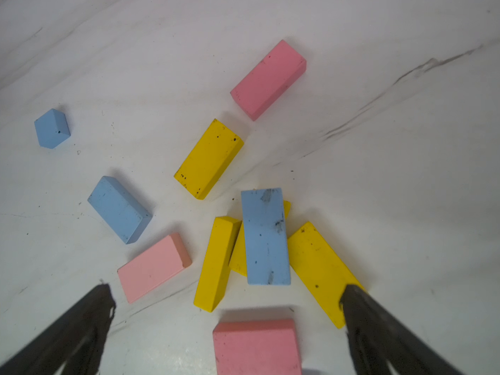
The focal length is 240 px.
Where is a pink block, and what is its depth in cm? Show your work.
Position in the image: (256, 348)
Endpoints: (214, 352), (298, 348)
Size in the image = sqrt((298 - 214)^2 + (352 - 348)^2) = 84 px
True size: about 6.0 cm
Distance from the camera = focal length * true size / size in the image = 240 * 6.0 / 84 = 17.1 cm
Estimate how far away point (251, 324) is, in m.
0.18
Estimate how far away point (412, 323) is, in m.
0.16
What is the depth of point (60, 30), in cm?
29.9
